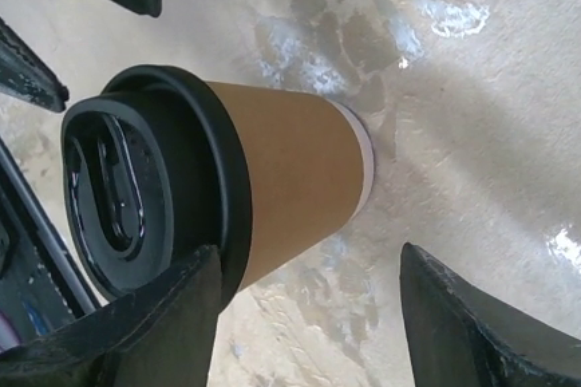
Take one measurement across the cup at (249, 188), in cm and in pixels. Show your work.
Actual size ~ 11.7 cm
Endpoints: (66, 178), (366, 195)
Size in pixels = sqrt((366 - 66)**2 + (195 - 178)**2) = 300 px
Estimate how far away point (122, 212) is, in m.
0.169
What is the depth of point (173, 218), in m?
0.145
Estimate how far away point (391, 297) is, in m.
0.237
